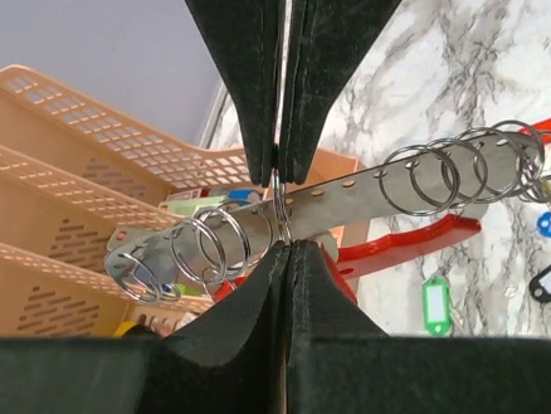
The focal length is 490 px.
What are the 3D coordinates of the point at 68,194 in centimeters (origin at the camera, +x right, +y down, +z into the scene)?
(-21.9, -1.4, 54.3)

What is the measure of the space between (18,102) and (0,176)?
8.1cm

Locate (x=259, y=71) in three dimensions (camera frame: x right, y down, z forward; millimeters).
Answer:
(-3, -31, 111)

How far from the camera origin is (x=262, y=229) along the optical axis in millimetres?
151

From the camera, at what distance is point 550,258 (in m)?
0.366

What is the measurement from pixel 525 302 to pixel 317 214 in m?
0.288

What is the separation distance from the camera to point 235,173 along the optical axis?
58.5 cm

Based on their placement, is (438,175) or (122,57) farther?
(122,57)

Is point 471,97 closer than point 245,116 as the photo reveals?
No

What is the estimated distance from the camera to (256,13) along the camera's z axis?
0.100 metres

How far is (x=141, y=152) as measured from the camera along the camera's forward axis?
1.980 ft

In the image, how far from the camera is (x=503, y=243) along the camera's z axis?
39.3 cm

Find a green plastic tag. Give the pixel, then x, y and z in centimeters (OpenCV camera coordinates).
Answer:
[435,302], at (13.5, 8.0, 40.6)

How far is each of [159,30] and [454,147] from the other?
65.0 cm

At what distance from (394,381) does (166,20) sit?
0.758 m

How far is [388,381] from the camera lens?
3.1 cm

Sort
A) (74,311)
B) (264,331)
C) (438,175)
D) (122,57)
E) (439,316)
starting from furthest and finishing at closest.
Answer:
(122,57)
(74,311)
(439,316)
(438,175)
(264,331)

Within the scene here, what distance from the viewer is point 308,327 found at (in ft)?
0.269
